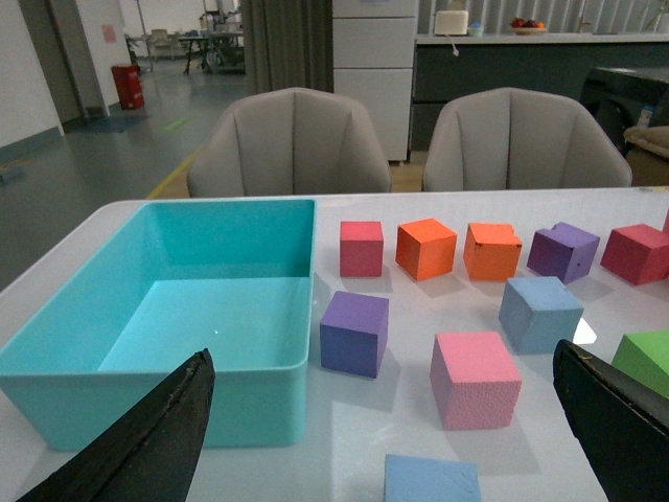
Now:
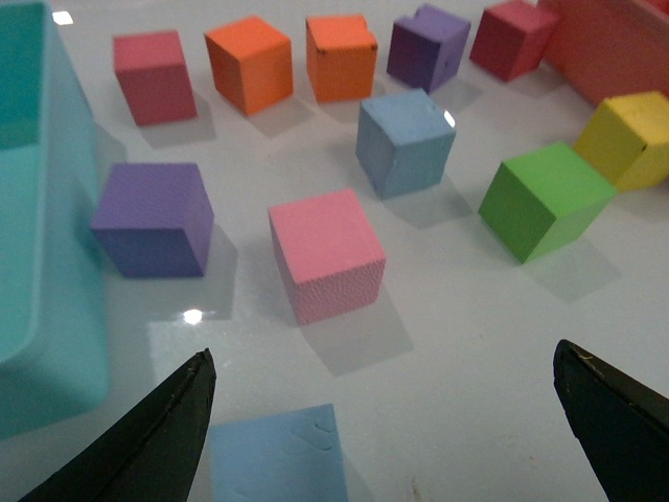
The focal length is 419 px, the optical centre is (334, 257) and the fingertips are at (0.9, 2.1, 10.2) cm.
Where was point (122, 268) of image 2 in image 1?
[325, 359]
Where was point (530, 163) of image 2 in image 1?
[649, 337]
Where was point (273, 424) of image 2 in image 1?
[431, 464]
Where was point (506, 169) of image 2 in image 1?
[628, 341]
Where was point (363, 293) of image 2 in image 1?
[499, 411]
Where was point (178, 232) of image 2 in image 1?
[373, 337]
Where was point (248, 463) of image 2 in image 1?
[412, 484]
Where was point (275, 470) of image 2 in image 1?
[431, 494]
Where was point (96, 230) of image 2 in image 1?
[323, 325]
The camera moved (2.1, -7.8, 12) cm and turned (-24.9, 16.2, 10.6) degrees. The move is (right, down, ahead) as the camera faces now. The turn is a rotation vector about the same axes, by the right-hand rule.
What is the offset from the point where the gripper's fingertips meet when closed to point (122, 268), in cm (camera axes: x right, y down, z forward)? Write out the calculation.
Match in image 1: (325, 359)
Lens distortion: small
Corrected for the turn = (325, 359) rotated by (24.9, -16.2, -10.6) degrees = (205, 186)
Shift in x = 205 - 122 = 83 px
Pixels from centre = 205 - 334 = -129 px
Depth = (focal length × move right - pixels from centre × move ahead) / shift = (419 × 2.1 - (-129) × 12) / 83 = (879.9 - (-1548)) / 83 = 2427.9 / 83 = 29.3 cm
Right of the camera = (x - centre x) × depth / focal length = (122 - 334) × 29.3 / 419 = -14.8 cm
Down from the camera = (y - centre y) × depth / focal length = (268 - 257) × 29.3 / 419 = 0.8 cm
Offset = (right, down, depth) - fingertips = (-14.8, 0.8, 29.3) - (0.9, 2.1, 10.2) = (-15.7, -1.3, 19.1) cm
If I closed now, would that point be between the fingertips? no
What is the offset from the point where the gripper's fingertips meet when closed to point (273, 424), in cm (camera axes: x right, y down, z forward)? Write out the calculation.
Match in image 1: (431, 464)
Lens distortion: small
Corrected for the turn = (431, 464) rotated by (24.9, -16.2, -10.6) degrees = (322, 256)
Shift in y = 256 - 424 = -168 px
Pixels from centre = 256 - 257 = -1 px
Depth = (focal length × move down - pixels from centre × move ahead) / shift = (419 × (-7.8) - (-1) × 12) / (-168) = (-3268.2 - (-12)) / (-168) = -3256.2 / (-168) = 19.4 cm
Right of the camera = (x - centre x) × depth / focal length = (273 - 334) × 19.4 / 419 = -2.8 cm
Down from the camera = (y - centre y) × depth / focal length = (424 - 257) × 19.4 / 419 = 7.7 cm
Offset = (right, down, depth) - fingertips = (-2.8, 7.7, 19.4) - (0.9, 2.1, 10.2) = (-3.7, 5.6, 9.2) cm
If I closed now, would that point be between the fingertips? no
